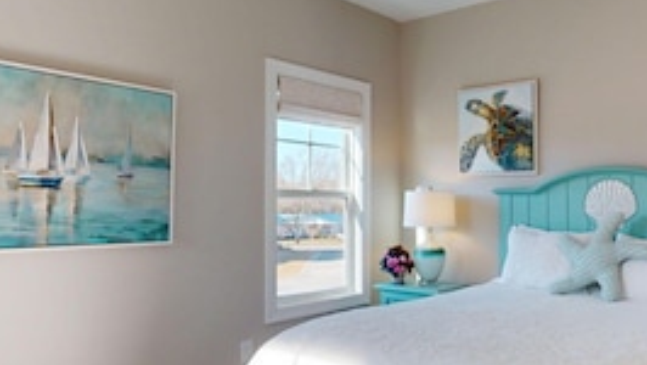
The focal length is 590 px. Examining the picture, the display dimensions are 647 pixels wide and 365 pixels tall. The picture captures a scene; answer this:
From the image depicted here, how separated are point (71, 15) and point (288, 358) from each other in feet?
6.51

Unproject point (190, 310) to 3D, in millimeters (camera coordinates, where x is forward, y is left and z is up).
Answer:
(3505, 697, -727)

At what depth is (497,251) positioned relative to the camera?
401cm

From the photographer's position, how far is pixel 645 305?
2584 mm

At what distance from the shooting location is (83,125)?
312 centimetres

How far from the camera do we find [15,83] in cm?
294

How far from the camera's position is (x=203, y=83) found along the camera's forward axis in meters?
3.59

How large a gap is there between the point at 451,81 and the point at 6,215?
9.64 ft

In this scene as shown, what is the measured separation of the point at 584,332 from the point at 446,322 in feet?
1.87

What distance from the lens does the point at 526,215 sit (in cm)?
380

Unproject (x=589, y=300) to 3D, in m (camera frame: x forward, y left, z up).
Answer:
(2.78, -1.37, -0.60)

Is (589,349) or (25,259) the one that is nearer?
(589,349)

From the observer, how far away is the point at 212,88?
143 inches

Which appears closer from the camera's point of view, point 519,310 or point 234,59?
point 519,310

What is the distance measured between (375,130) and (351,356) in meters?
2.64

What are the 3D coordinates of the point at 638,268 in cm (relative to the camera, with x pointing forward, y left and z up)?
(282, -166, -45)

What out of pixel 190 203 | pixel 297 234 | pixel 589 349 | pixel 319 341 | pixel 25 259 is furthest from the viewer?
pixel 297 234

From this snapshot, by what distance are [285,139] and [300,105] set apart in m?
0.25

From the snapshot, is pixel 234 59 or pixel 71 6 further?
pixel 234 59

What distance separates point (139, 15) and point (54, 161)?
0.88 meters

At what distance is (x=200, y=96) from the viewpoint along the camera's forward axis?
141 inches

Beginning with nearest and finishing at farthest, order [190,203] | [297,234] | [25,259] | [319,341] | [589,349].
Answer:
1. [589,349]
2. [319,341]
3. [25,259]
4. [190,203]
5. [297,234]

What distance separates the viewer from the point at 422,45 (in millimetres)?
4634
